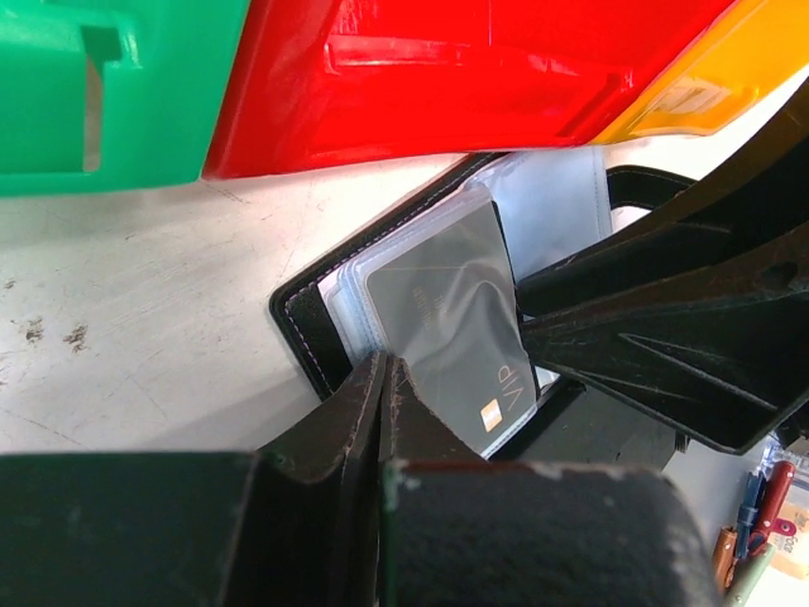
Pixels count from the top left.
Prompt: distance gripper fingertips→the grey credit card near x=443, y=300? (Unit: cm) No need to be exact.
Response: 3 cm

